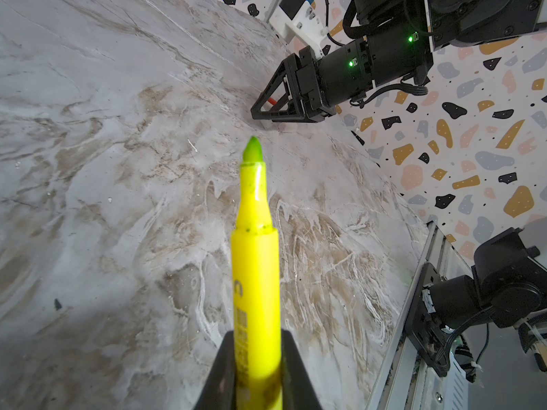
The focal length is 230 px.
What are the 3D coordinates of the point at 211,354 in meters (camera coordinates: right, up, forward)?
(-0.046, -0.103, 0.164)

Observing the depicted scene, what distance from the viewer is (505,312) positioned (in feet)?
0.964

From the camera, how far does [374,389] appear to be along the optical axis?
234 millimetres

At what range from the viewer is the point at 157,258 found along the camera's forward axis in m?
0.177

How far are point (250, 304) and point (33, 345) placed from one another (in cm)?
14.1

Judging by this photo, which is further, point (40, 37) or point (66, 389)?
point (40, 37)

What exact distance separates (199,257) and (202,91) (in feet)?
0.780

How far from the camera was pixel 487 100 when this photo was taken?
52.8 centimetres

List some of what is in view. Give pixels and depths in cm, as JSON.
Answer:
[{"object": "yellow pen", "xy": [255, 248], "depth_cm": 6.4}]

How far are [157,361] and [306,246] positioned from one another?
0.620ft

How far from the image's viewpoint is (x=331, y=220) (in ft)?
1.149

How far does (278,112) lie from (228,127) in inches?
2.78

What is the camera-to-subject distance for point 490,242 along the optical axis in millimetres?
332

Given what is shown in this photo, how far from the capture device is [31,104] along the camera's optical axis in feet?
0.600

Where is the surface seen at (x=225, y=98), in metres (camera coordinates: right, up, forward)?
(-0.074, 0.152, 0.358)

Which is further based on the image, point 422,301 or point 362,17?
point 422,301

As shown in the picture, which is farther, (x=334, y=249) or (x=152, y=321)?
(x=334, y=249)

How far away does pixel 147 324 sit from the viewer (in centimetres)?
15.1
